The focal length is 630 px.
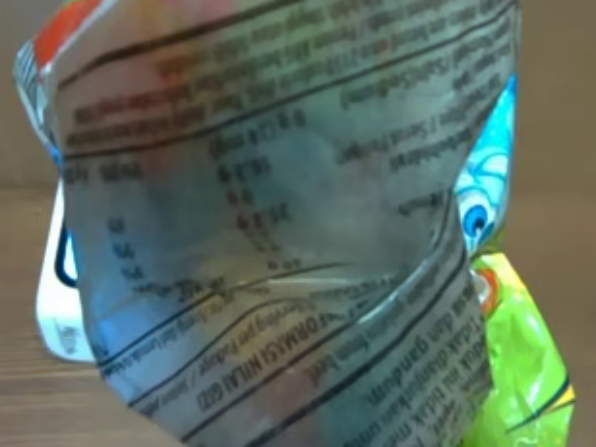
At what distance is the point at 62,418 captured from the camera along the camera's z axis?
413 mm

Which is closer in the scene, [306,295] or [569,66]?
[306,295]

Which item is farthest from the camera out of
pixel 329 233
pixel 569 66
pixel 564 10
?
pixel 569 66

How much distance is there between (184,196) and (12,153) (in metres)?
0.493

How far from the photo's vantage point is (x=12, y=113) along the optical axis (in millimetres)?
468

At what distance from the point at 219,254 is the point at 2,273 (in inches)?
18.32

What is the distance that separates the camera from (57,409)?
0.418 m

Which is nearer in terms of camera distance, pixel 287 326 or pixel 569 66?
pixel 287 326

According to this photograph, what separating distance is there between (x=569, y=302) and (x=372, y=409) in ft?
1.533

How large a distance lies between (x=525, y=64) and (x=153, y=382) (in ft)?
1.463

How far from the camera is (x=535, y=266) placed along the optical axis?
1.625ft

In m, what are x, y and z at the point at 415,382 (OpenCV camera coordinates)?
(0.011, 0.015, 0.061)

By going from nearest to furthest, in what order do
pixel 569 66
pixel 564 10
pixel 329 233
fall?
1. pixel 329 233
2. pixel 564 10
3. pixel 569 66

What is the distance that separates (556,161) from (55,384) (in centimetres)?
43.3

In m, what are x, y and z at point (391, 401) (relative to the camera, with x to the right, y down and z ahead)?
(0.009, 0.017, 0.060)

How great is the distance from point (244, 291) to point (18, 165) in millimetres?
502

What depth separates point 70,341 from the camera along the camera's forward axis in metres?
0.416

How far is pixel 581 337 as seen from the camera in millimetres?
461

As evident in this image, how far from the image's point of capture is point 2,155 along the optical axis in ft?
1.644

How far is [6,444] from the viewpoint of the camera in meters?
0.404

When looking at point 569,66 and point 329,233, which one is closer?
point 329,233

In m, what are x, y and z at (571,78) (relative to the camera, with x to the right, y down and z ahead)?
(0.209, -0.110, 0.462)

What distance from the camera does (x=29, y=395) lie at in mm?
422
